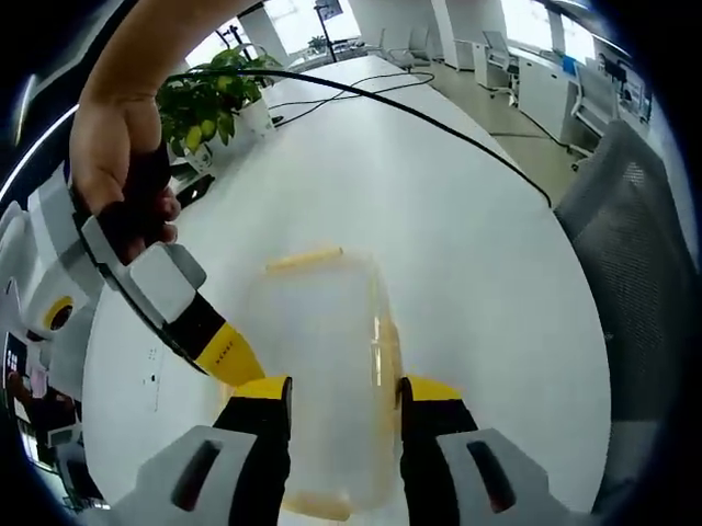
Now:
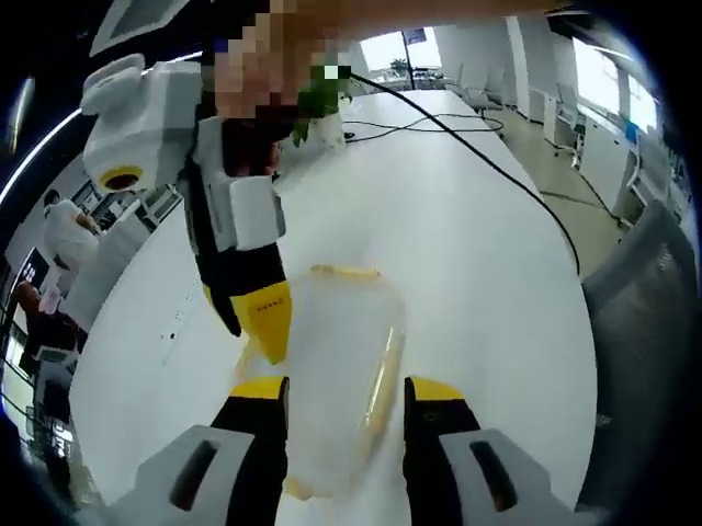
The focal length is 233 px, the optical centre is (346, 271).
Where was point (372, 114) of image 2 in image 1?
[297, 93]
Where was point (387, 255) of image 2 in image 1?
[346, 229]
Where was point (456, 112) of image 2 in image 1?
[384, 73]
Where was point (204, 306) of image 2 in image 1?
hidden
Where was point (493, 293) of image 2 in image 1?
[468, 241]
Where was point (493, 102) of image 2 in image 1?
[419, 59]
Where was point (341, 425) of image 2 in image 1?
[352, 424]
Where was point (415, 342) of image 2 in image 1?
[401, 313]
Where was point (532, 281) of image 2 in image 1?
[505, 220]
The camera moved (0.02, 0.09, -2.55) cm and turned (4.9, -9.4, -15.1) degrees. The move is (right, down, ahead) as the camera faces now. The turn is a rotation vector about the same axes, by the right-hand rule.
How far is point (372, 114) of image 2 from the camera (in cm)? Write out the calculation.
Same point in image 1: (297, 93)
Lens distortion: too large to triangulate
Depth by eye ≈ 83.1 cm
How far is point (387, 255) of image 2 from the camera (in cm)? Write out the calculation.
Same point in image 1: (346, 229)
Lens distortion: small
Without the rotation = (346, 229) rotated by (-4.9, 9.4, 15.1) degrees = (392, 255)
Disparity in x = 392 - 387 = 5 px, too small to triangulate
Depth by eye ≈ 29.7 cm
